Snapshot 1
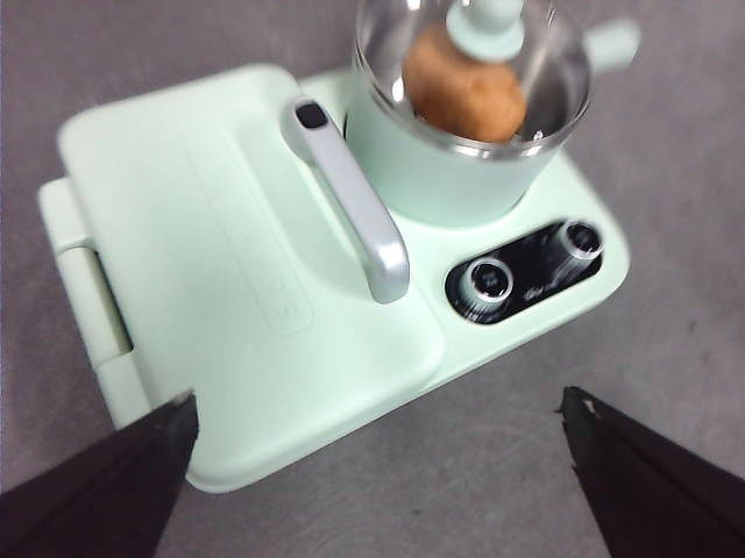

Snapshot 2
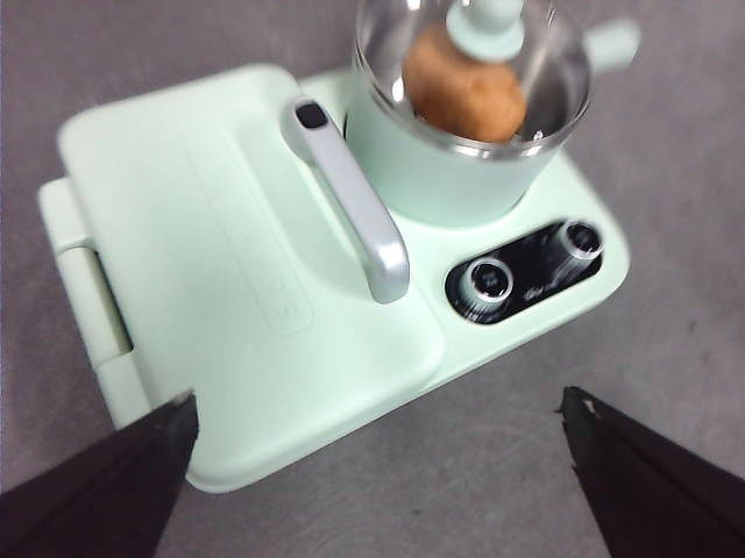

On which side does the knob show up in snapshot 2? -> right
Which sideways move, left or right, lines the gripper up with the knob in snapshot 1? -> right
